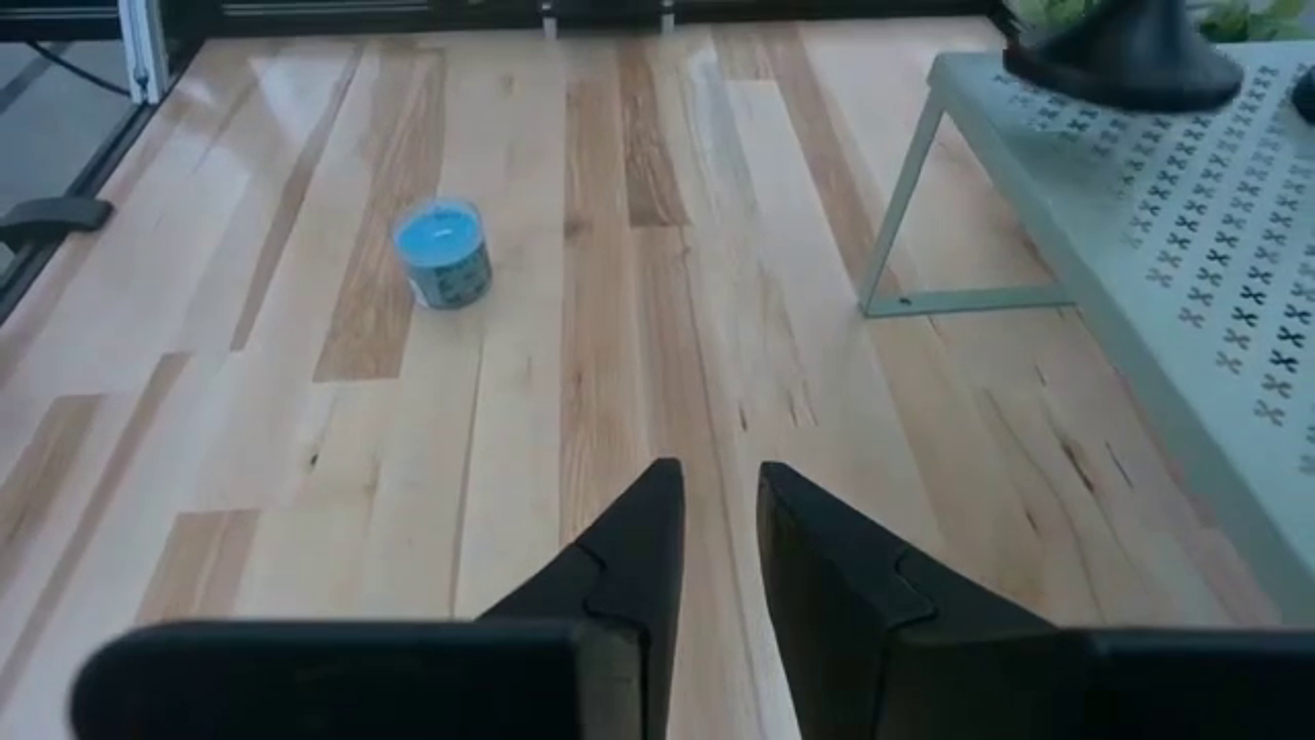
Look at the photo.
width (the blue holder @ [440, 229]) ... 4.4 cm.
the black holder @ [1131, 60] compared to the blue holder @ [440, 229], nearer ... The black holder.
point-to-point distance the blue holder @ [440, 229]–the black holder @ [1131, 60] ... 32.1 cm.
